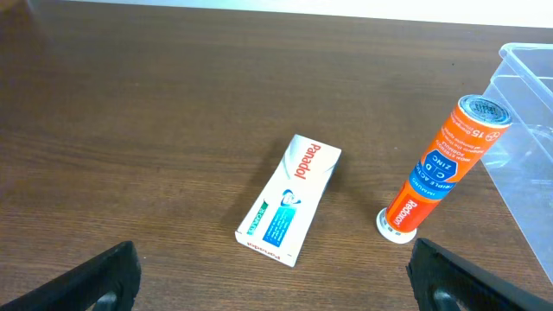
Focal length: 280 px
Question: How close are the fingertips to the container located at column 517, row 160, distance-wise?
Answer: 284 millimeters

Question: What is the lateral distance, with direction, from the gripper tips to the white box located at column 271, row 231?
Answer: 4 millimeters left

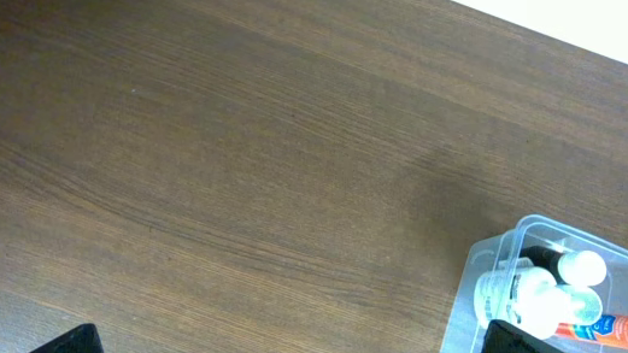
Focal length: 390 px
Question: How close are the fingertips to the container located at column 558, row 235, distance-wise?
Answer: 367 millimeters

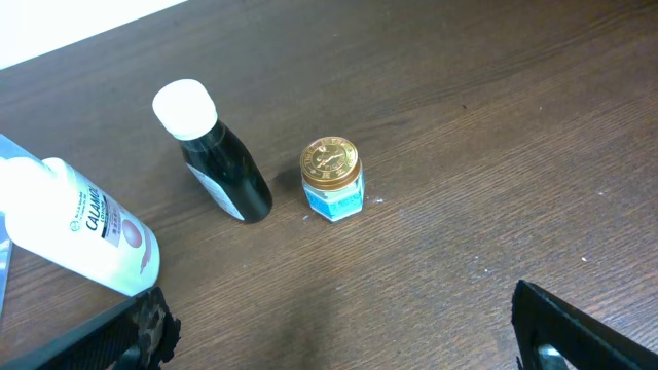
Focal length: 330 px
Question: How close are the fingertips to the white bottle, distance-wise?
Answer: 155 millimeters

